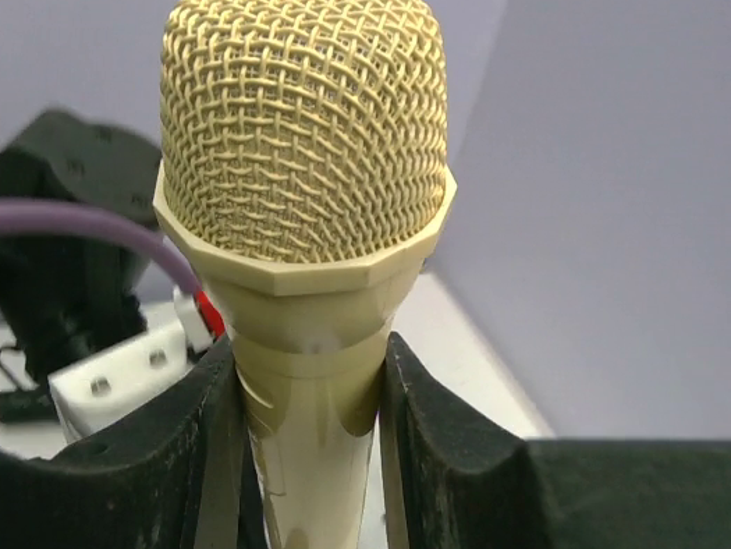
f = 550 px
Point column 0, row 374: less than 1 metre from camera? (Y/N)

Y

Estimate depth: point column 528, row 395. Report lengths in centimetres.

79.9

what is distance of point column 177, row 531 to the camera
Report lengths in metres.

0.073

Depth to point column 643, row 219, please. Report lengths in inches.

23.7

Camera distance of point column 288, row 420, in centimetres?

11.1

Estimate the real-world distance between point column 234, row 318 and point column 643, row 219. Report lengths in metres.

0.609

